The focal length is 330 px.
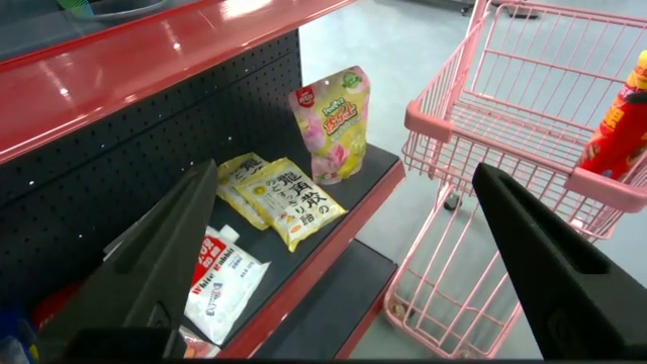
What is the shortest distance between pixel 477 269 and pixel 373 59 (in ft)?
4.979

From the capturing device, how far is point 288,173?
67.4cm

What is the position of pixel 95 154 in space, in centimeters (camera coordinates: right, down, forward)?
(-35.7, -5.5, 51.6)

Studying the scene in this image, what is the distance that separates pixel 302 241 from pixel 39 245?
399 mm

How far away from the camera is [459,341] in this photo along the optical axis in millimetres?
896

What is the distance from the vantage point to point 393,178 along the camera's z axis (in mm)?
708

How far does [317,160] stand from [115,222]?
377 millimetres

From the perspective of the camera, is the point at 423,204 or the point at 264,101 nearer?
the point at 264,101

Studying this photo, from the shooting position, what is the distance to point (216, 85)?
63.5 cm

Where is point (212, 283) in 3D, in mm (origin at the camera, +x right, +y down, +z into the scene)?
(-165, 141, 494)

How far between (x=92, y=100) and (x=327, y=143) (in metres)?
0.455

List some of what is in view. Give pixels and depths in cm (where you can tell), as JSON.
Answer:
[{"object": "red can", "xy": [619, 126], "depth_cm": 47.2}, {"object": "cart", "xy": [506, 131]}]

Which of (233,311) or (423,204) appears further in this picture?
(423,204)

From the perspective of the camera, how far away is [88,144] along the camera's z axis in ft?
1.652

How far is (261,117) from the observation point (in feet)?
2.466

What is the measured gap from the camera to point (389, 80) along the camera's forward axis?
194.3 cm

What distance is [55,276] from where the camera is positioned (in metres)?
0.528
